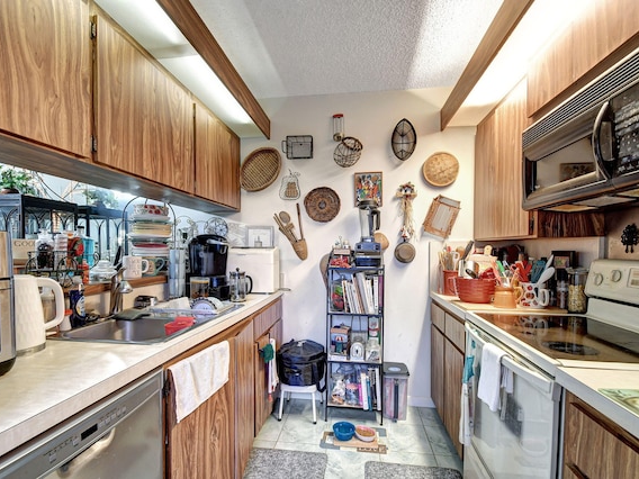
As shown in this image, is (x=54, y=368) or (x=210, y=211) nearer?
(x=54, y=368)

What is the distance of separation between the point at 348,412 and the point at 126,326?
1.71 m

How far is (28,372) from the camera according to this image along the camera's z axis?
77 centimetres

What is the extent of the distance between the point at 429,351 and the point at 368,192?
1.40m

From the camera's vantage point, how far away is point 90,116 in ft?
3.61

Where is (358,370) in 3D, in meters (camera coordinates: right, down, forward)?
(0.30, 1.03, 2.31)

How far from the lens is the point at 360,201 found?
226 centimetres

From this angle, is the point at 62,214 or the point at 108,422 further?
the point at 62,214

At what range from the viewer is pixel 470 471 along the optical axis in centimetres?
151

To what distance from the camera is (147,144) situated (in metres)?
1.42

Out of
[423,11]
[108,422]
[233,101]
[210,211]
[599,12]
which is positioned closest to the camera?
[108,422]

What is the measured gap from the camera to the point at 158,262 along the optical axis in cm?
195

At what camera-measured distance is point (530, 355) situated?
3.38 feet

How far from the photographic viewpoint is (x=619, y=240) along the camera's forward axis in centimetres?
147

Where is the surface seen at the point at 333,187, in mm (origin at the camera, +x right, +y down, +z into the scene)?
(118, -446, 2519)

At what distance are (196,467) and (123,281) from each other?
2.91 ft

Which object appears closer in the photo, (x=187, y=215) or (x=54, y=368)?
(x=54, y=368)

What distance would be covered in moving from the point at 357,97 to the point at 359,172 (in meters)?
0.64

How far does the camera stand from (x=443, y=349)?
2038 mm

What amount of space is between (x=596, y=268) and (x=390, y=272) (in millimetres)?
1267

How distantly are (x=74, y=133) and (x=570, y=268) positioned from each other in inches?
95.0

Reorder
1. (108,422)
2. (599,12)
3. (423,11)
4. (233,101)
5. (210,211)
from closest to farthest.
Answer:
1. (108,422)
2. (599,12)
3. (423,11)
4. (233,101)
5. (210,211)

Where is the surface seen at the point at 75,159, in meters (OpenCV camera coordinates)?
(-0.90, -0.30, 1.07)
